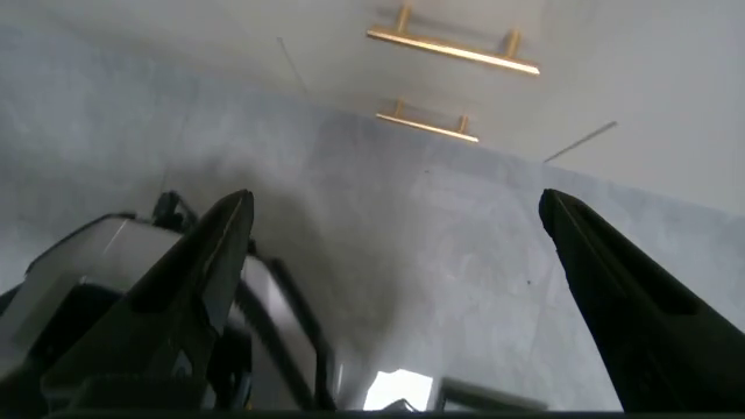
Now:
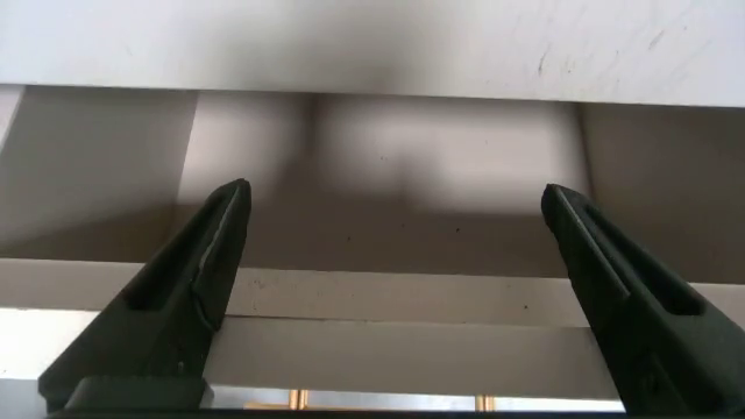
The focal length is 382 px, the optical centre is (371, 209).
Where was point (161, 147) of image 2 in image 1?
out of view
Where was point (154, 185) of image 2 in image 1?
out of view
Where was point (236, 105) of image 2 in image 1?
out of view
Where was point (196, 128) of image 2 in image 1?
out of view
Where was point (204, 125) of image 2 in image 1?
out of view
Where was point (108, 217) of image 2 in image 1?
out of view
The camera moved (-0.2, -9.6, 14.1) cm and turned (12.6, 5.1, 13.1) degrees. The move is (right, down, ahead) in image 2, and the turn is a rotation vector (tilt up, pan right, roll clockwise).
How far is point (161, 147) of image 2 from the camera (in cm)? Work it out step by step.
Match in image 1: out of view, so can't triangulate
Depth by eye ≈ 26.6 cm
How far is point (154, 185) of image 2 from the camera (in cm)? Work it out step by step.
Match in image 1: out of view, so can't triangulate
Depth by eye ≈ 26.1 cm
